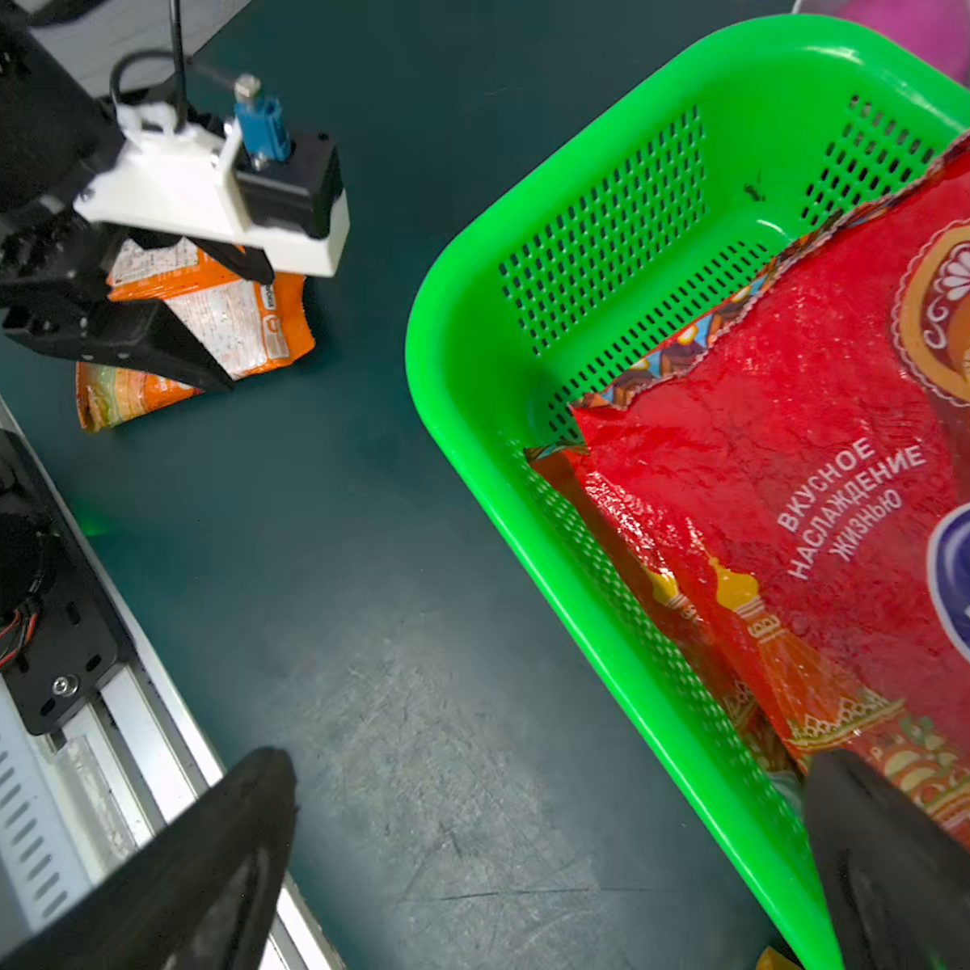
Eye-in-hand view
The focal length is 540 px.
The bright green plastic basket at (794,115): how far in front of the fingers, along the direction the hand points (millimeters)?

About 275 millimeters along the axis.

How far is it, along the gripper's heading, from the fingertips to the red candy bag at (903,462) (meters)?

Something like 0.127 meters.

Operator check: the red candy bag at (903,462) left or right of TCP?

My answer: right.

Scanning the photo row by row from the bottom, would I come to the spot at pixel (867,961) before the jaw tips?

Yes.

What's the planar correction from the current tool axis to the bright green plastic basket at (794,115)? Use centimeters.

Move 13.3 centimeters to the right and 11.8 centimeters up.

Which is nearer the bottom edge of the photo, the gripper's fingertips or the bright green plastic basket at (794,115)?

The gripper's fingertips are closer to the bottom edge than the bright green plastic basket at (794,115).

